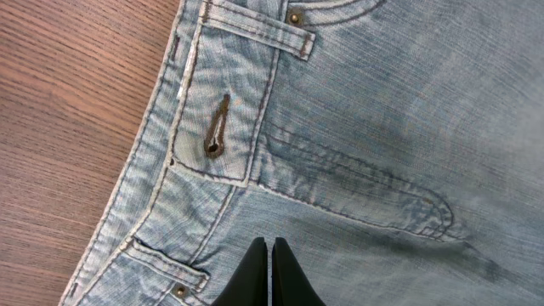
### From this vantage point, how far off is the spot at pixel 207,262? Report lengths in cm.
17.0 cm

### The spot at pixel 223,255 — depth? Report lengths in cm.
17.1 cm

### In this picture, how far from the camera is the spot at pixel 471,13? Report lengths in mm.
158 mm

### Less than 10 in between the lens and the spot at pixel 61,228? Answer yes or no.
Yes

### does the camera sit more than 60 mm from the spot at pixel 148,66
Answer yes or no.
Yes

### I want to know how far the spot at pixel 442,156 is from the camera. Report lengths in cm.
18.1 cm

